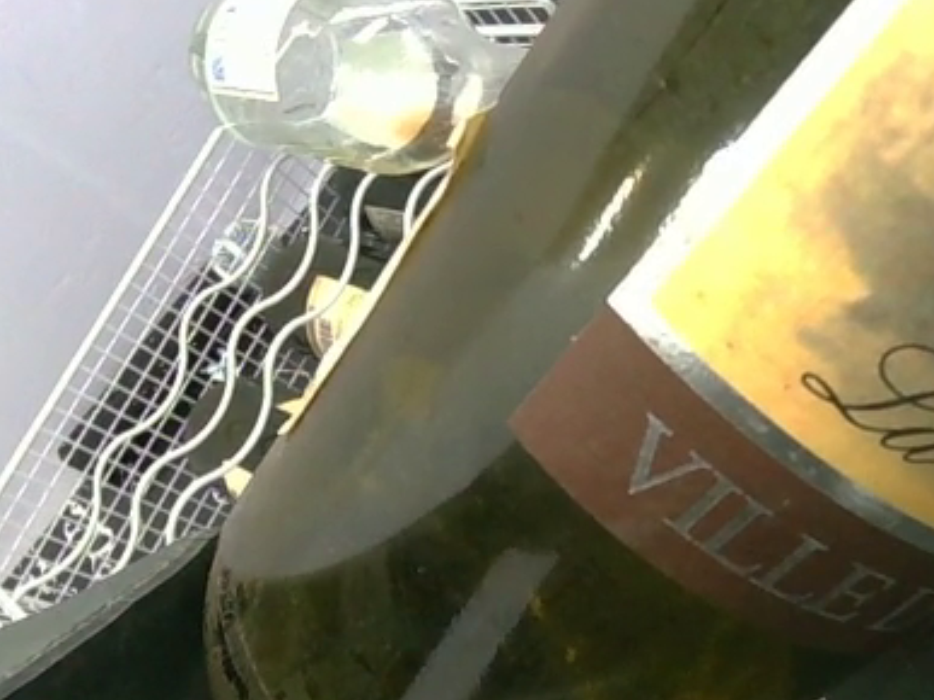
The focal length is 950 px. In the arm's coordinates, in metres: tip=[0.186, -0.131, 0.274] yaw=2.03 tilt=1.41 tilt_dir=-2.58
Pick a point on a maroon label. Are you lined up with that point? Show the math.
Maroon label: at (643, 452)
Where the gripper would land, going straight down: (525, 562)
Offset right in the image ≈ 0.046 m
Offset up in the image ≈ -0.020 m (measured parallel to the ground, though from here the point appears above the landing spot)
Image right, in the arm's axes = (cos(yaw), sin(yaw)) = (cos(2.03), sin(2.03)) = (-0.443, 0.896)
Image up, in the arm's axes = (-sin(yaw), cos(yaw)) = (-0.896, -0.443)
Move = offset right × image right + offset up × image up = 0.046 × (-0.443, 0.896) + (-0.020) × (-0.896, -0.443) = (-0.002, 0.050) m
Goal = tip + move = (0.186, -0.131) + (-0.002, 0.050) = (0.184, -0.081) m
Length of the move = √((-0.002)² + 0.050²) = 0.050 m
Lined up (within 0.02 m)? 0.050 ≥ 0.02, so no
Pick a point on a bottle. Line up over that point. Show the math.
Bottle: at (826, 269)
Where the gripper would land, going straight down: (525, 562)
Offset right in the image ≈ 0.063 m
Offset up in the image ≈ -0.013 m (measured parallel to the ground, though from here the point appears above the landing spot)
Image right, in the arm's axes = (cos(yaw), sin(yaw)) = (cos(2.03), sin(2.03)) = (-0.443, 0.896)
Image up, in the arm's axes = (-sin(yaw), cos(yaw)) = (-0.896, -0.443)
Move = offset right × image right + offset up × image up = 0.063 × (-0.443, 0.896) + (-0.013) × (-0.896, -0.443) = (-0.016, 0.062) m
Goal = tip + move = (0.186, -0.131) + (-0.016, 0.062) = (0.170, -0.069) m
Length of the move = √((-0.016)² + 0.062²) = 0.064 m
Lined up to begin with (within 0.02 m)? 0.064 ≥ 0.02, so no
